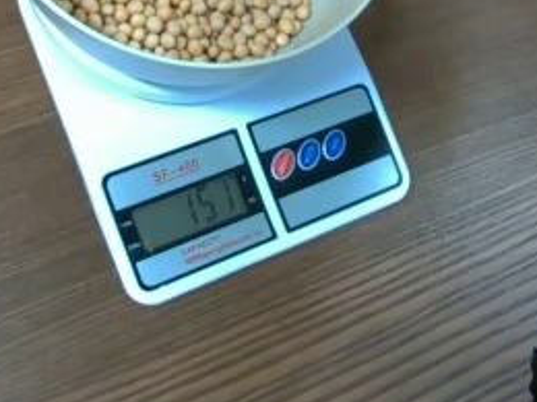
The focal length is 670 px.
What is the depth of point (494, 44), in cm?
39.3
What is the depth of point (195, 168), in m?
0.31
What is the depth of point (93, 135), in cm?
30.3
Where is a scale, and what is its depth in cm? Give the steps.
Pixel: (230, 174)
Edges: (73, 149), (352, 40)
Size in pixels = √((352 − 73)² + (149 − 40)²) = 300 px
True size ≈ 15.0 cm
Depth = focal length × true size / size in pixels = 670 × 15.0 / 300 = 33.5 cm
